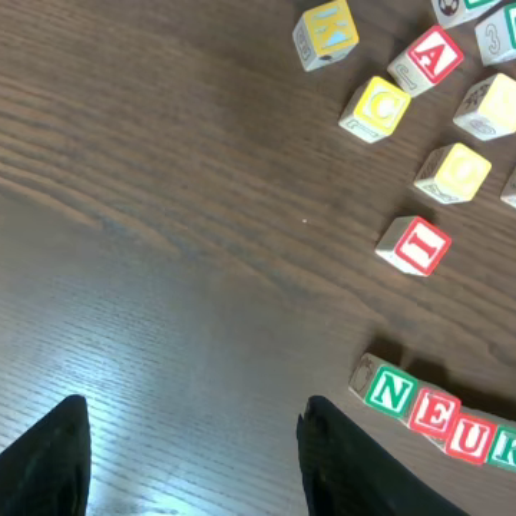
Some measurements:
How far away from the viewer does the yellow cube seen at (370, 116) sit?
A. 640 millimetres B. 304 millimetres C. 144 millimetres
B. 304 millimetres
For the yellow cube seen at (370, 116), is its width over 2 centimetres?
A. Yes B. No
A. Yes
